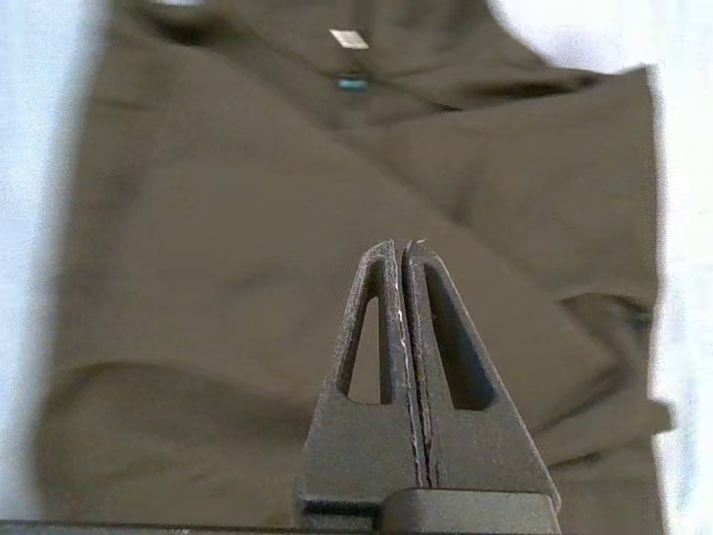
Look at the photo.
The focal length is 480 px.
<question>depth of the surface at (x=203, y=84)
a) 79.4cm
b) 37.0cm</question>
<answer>b</answer>
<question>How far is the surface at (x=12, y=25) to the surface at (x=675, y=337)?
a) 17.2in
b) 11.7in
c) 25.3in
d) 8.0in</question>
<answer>c</answer>
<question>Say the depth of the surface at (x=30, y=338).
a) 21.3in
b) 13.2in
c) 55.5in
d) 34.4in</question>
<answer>b</answer>
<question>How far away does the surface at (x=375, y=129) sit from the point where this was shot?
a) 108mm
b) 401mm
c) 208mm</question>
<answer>b</answer>
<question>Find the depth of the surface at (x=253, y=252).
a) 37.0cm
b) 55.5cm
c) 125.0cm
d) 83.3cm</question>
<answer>a</answer>
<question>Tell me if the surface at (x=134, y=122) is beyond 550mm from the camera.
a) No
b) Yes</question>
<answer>a</answer>
